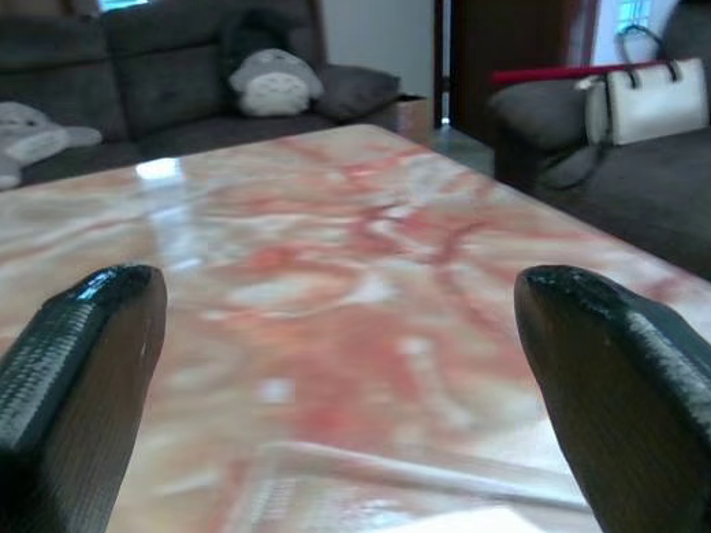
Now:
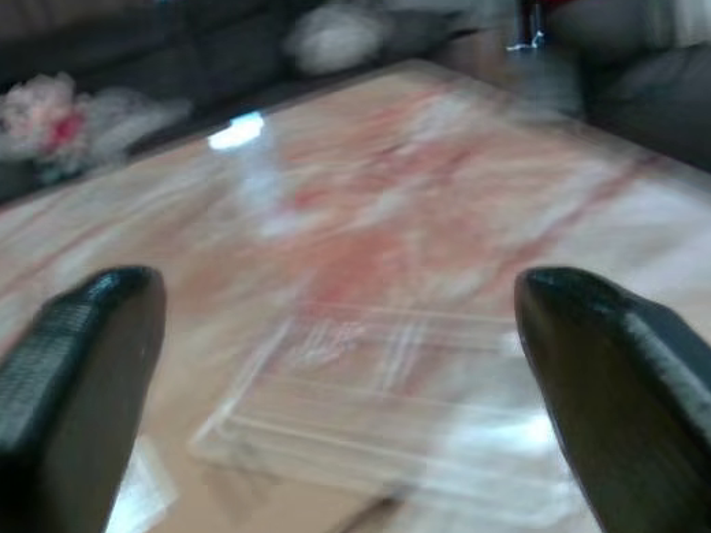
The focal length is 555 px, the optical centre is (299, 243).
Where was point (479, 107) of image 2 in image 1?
[474, 173]
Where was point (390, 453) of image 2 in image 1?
out of view
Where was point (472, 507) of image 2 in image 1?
out of view
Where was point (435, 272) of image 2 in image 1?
[482, 378]
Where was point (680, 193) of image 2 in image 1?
out of view
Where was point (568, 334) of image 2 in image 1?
on the gripper
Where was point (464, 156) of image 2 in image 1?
[476, 228]
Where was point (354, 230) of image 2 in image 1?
[360, 304]
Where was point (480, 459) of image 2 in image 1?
out of view
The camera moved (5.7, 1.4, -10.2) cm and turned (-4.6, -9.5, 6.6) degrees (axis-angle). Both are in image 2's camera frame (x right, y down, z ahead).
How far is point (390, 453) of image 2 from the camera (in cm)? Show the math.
Match in image 1: out of view, so can't triangulate
Depth by eye ~ 26.2 cm
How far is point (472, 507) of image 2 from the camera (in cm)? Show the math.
Match in image 1: out of view, so can't triangulate
Depth by eye ~ 22.9 cm
